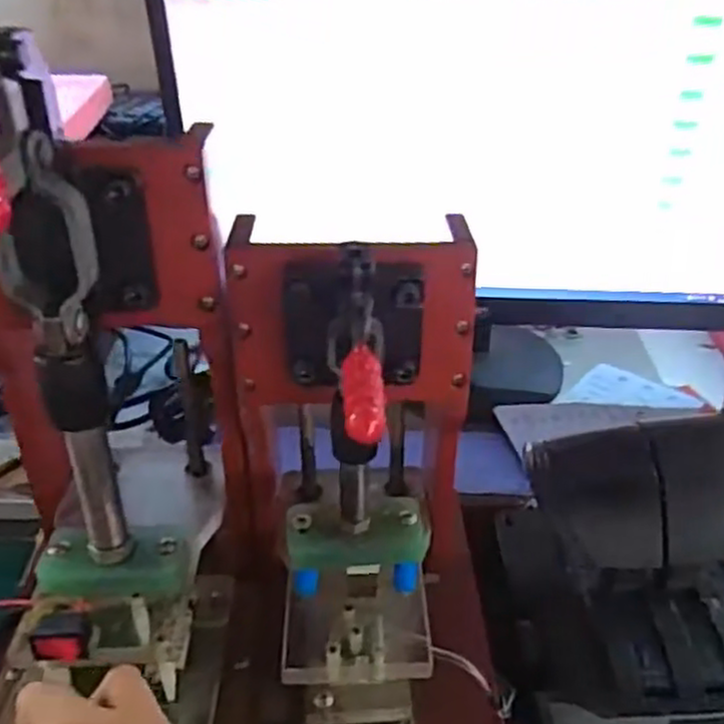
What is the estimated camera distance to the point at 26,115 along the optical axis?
252 millimetres

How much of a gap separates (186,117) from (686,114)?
1.254ft

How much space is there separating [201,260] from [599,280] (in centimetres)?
42.5

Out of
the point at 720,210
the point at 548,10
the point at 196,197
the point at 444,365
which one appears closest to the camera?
the point at 196,197

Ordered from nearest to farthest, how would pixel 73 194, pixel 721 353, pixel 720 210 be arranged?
pixel 73 194, pixel 720 210, pixel 721 353

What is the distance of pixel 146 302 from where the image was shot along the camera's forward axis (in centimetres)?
31.8

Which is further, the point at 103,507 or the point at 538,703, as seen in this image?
the point at 538,703

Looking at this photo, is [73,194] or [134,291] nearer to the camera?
[73,194]

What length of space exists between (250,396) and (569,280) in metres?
0.386

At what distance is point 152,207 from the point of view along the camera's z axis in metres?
0.300

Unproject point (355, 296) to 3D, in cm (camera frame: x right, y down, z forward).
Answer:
(-0.2, -2.4, 27.8)

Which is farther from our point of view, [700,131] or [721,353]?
[721,353]

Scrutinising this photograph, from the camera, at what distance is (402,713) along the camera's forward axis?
33.6cm

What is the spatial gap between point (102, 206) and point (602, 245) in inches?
18.00

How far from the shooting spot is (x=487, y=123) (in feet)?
1.945

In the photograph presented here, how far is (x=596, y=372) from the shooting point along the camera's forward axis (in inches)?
27.52

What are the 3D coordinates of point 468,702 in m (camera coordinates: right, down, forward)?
(0.051, 0.163, 0.355)

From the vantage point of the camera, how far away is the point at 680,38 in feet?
1.736

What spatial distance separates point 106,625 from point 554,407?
408 millimetres

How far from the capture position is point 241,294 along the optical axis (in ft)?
1.061

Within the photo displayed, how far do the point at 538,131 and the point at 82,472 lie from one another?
17.28 inches

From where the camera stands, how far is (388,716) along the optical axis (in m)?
0.335

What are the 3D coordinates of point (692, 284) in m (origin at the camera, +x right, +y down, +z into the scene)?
(0.281, -0.066, 0.620)
